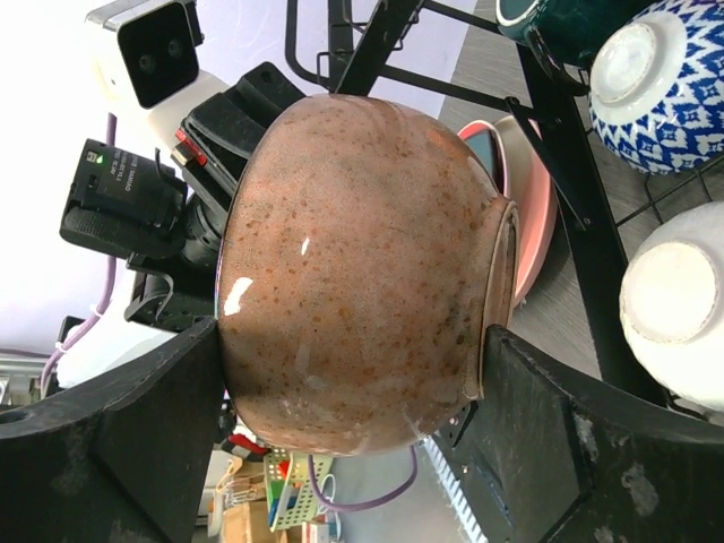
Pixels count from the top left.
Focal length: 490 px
### What's the depth of the spot at [88, 215] in this frame? Tell me briefly.
Somewhere near 28.2 cm.

### Which one is farther, camera-wise: the spot at [500, 186] or the spot at [2, 199]? Tell me briefly.
Farther: the spot at [2, 199]

### Find the distance between the spot at [175, 234] and the spot at [550, 40]. Tell me briefly.
Estimated: 31.8 cm.

### Which is closer: the spot at [257, 300], the spot at [125, 62]? Tell me briefly.
The spot at [257, 300], by the look of it.

